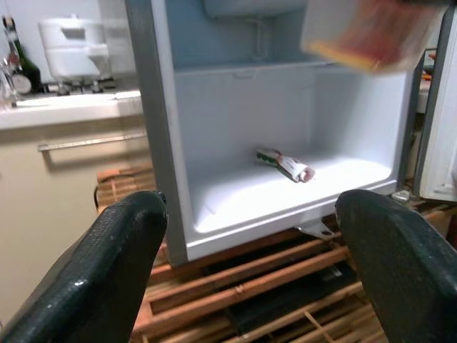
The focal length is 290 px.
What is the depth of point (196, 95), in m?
0.491
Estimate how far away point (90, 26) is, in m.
0.861
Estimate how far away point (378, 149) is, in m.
0.491
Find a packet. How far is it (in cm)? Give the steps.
Position in the image: (285, 165)
Opposite edges: (280, 172), (289, 156)
Span in the image = √((289 - 280)² + (172 - 156)²) = 18 px
True span ≈ 3.1 cm
Depth = focal length · true span / span in the image = 290 · 3.1 / 18 = 49.9 cm
